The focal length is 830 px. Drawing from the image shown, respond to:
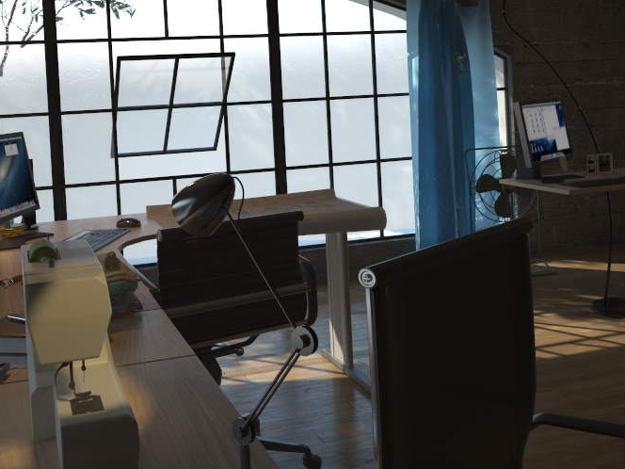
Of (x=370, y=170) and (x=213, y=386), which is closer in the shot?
(x=213, y=386)

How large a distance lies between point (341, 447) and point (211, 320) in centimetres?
78

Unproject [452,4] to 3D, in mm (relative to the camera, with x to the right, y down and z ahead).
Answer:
(906, -1476, 5244)

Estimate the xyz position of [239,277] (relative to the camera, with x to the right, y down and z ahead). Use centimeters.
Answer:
(-22, 13, 259)

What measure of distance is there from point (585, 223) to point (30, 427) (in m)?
5.26

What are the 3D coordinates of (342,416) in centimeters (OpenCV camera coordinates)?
(11, 67, 327)

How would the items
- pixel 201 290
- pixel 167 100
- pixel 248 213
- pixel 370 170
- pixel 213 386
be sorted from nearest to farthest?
pixel 213 386 → pixel 201 290 → pixel 248 213 → pixel 370 170 → pixel 167 100

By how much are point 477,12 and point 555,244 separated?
5.71 feet

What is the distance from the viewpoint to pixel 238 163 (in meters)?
16.8

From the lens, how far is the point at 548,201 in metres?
5.89

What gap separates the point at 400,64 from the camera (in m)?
16.3

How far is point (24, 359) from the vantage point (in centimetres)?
167

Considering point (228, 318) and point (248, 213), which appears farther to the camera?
point (248, 213)

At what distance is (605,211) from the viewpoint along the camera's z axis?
607cm

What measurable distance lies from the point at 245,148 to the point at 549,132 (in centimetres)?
1307

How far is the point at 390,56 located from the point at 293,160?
2897 mm

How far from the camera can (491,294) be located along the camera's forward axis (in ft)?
4.33

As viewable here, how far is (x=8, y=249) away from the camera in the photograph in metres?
2.86

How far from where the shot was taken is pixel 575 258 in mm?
5755

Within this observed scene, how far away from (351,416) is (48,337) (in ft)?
7.30

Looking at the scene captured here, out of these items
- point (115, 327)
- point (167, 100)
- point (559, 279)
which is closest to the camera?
point (115, 327)

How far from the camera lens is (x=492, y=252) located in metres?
1.32
